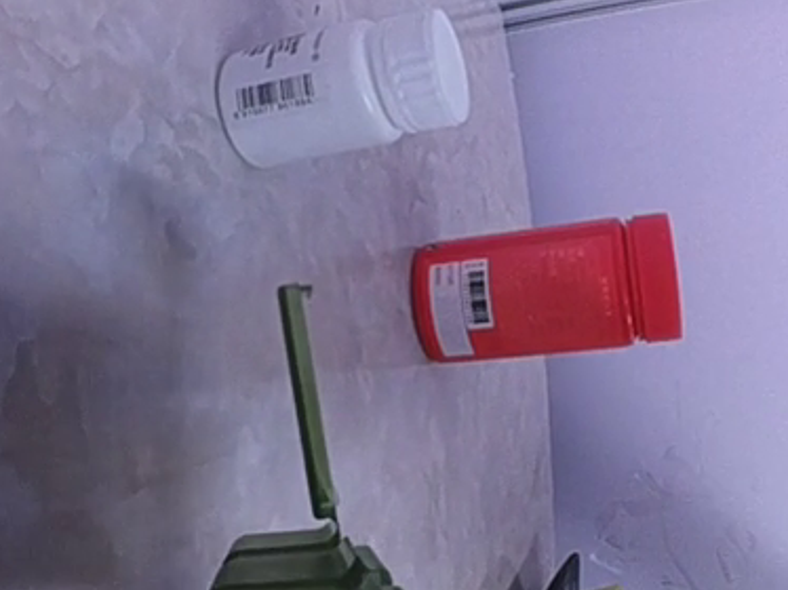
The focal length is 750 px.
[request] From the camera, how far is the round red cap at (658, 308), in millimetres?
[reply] 257 millimetres from the camera.
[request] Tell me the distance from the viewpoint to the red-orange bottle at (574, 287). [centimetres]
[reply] Roughly 26.8 centimetres.
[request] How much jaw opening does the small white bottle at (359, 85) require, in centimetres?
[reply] That'd be about 3.1 centimetres.
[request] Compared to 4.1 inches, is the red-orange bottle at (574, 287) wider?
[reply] no
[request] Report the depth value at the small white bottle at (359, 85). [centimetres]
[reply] Approximately 16.6 centimetres.
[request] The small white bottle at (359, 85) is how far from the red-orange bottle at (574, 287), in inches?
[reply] Around 5.6 inches, point to point.
